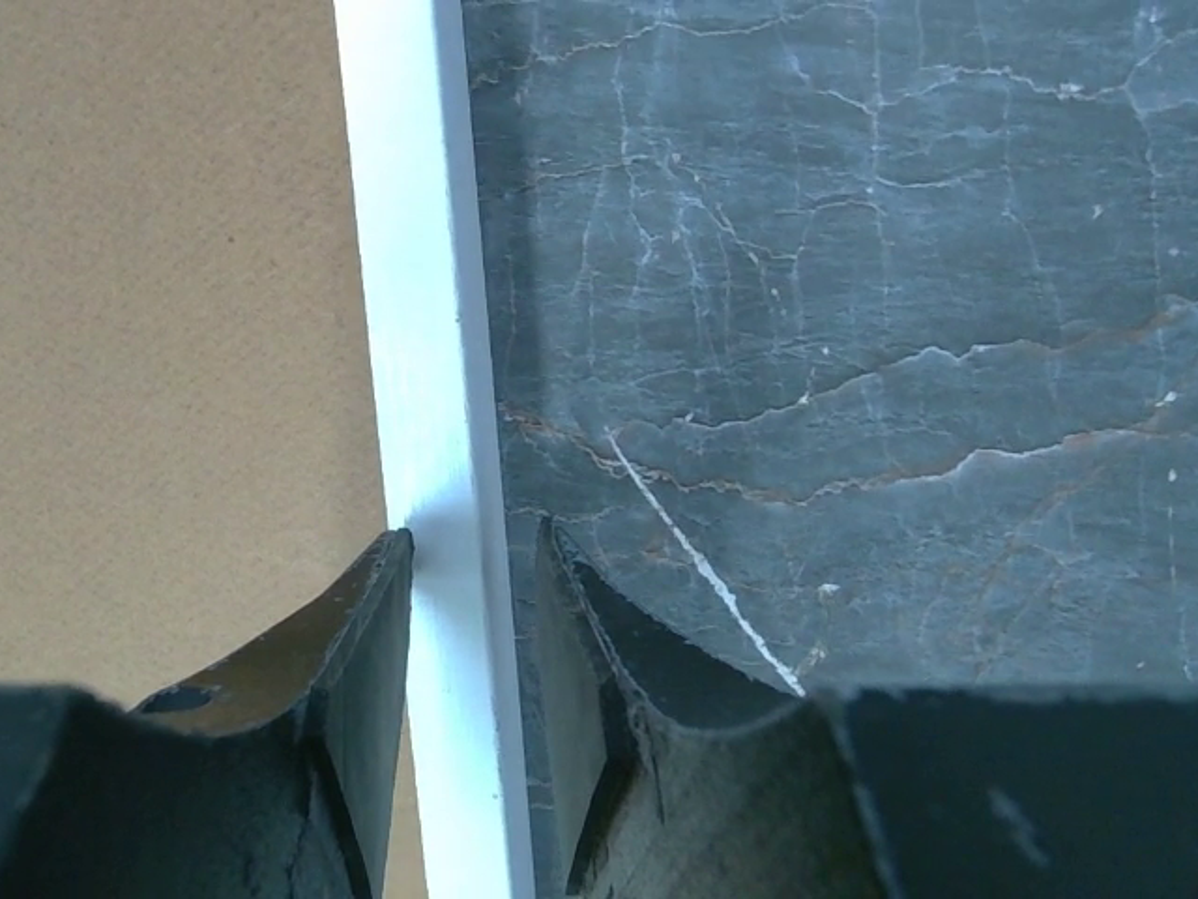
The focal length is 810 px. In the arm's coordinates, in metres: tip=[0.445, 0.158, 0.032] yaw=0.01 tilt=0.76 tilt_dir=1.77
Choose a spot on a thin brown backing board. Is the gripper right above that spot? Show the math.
Thin brown backing board: pixel (34, 441)
Going straight down, the gripper lands at: (479, 531)
Error right in the picture ≈ -0.103 m
Error up in the picture ≈ 0.015 m
Picture right, in the arm's axes = (cos(yaw), sin(yaw)) = (cos(0.01), sin(0.01)) = (1.000, 0.010)
Picture up, in the arm's axes = (-sin(yaw), cos(yaw)) = (-0.010, 1.000)
Move = error right * picture right + error up * picture up = -0.103 * (1.000, 0.010) + 0.015 * (-0.010, 1.000) = (-0.103, 0.014) m
Goal = tip + move = (0.445, 0.158) + (-0.103, 0.014) = (0.342, 0.172) m
Length of the move = sqrt((-0.103)^2 + 0.014^2) = 0.104 m
Lined up (within 0.02 m)? 0.104 >= 0.02, so no
